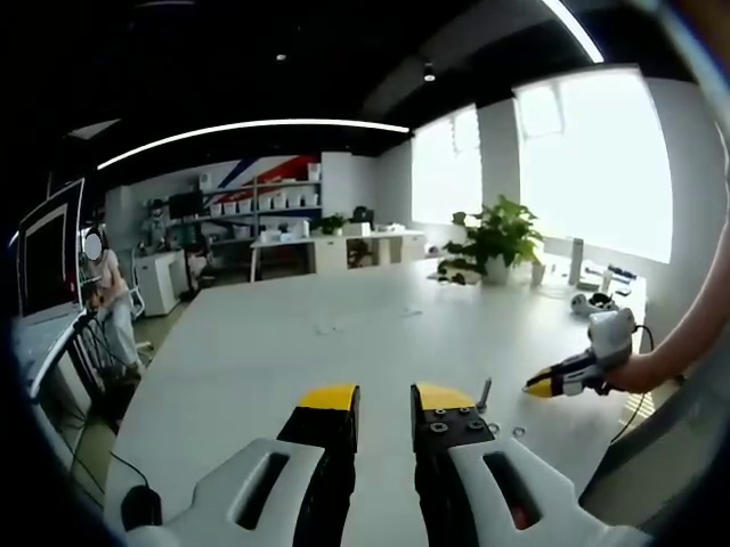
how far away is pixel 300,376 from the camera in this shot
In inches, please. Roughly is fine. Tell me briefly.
Depth: 15 inches.
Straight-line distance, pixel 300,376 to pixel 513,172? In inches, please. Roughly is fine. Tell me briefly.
Looks like 120 inches.
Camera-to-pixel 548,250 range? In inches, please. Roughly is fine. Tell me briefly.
Depth: 84 inches.
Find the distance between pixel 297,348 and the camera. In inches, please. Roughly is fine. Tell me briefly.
Maybe 19 inches.
